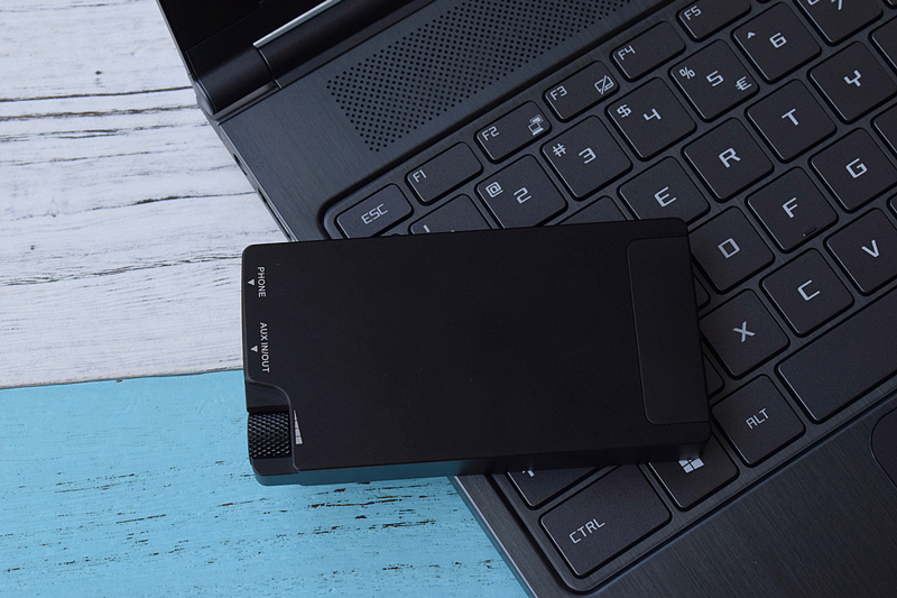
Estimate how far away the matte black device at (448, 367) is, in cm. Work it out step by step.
Edge pixels: (242, 368), (699, 339)
Physical span ≈ 10.6 cm
Span in pixels = √((699 − 242)² + (368 − 339)²) = 458 px
Focal length ≈ 2040 px
Depth = focal length × physical span / span in pixels = 2040 × 10.6 / 458 = 47.2 cm
